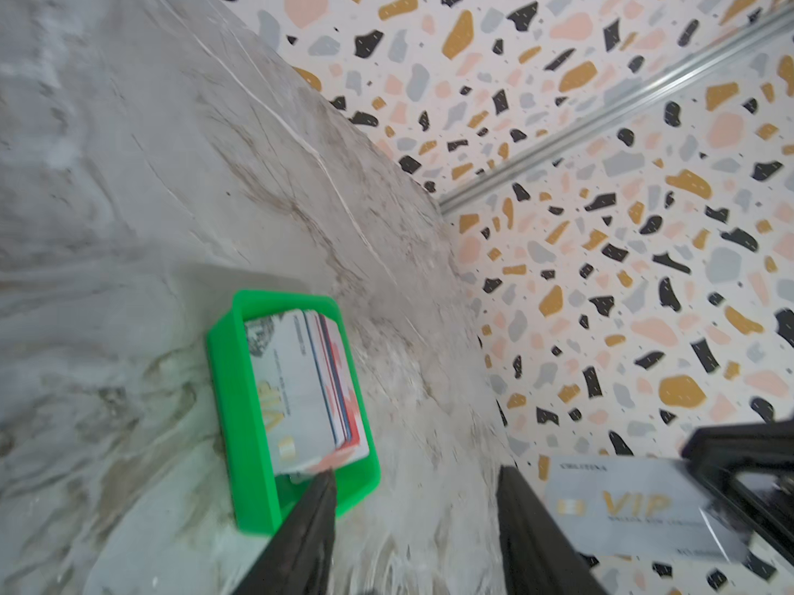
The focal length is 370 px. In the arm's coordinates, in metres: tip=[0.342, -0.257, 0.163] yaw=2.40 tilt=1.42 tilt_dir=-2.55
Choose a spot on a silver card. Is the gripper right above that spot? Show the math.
Silver card: pixel (629, 507)
Going straight down, the gripper lands at: (106, 569)
Gap right in the image ≈ 0.100 m
Gap up in the image ≈ 0.015 m
Image right, in the arm's axes = (cos(yaw), sin(yaw)) = (cos(2.40), sin(2.40)) = (-0.737, 0.675)
Image up, in the arm's axes = (-sin(yaw), cos(yaw)) = (-0.675, -0.737)
Move = gap right · image right + gap up · image up = 0.100 · (-0.737, 0.675) + 0.015 · (-0.675, -0.737) = (-0.084, 0.056) m
Goal = tip + move = (0.342, -0.257) + (-0.084, 0.056) = (0.258, -0.201) m
Distance to move = √((-0.084)² + 0.056²) = 0.101 m
Lined up (within 0.02 m)? 0.101 ≥ 0.02, so no
